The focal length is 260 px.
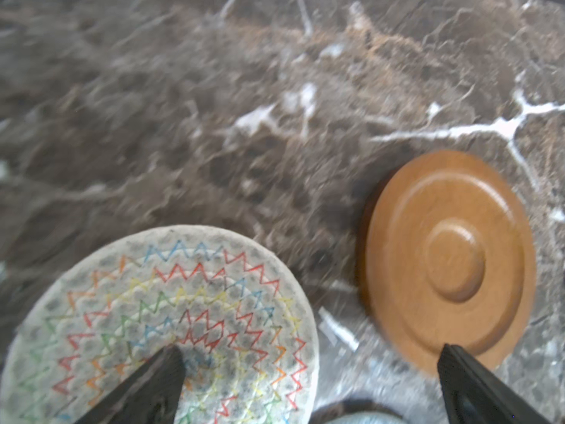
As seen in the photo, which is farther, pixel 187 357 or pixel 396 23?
pixel 396 23

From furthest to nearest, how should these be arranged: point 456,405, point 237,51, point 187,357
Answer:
point 237,51 → point 187,357 → point 456,405

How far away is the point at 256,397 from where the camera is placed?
10.6cm

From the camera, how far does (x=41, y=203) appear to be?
106 mm

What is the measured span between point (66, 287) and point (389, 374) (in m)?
0.14

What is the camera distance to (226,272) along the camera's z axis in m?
0.11

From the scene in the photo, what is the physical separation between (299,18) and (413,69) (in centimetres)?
6.9

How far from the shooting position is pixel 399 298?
119 millimetres

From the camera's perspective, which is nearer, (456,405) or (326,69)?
(456,405)

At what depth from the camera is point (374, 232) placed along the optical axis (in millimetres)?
118

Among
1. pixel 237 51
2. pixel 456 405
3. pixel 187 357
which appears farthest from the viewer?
pixel 237 51

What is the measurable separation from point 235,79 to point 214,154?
3.5 cm

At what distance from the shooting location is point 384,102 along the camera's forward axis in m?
0.14

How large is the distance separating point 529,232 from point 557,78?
0.12m

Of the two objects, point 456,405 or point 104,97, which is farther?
point 104,97

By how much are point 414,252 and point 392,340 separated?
4.1cm

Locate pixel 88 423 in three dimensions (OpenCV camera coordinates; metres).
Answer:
(-0.045, 0.046, 0.066)

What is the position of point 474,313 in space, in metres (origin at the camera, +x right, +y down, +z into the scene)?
(0.103, 0.051, 0.128)

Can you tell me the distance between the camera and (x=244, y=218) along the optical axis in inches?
4.67

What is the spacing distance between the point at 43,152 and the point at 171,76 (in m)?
0.05

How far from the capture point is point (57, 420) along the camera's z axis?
0.326ft

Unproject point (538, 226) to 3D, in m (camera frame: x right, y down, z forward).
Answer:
(0.167, 0.009, 0.152)

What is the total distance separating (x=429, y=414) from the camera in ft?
0.41
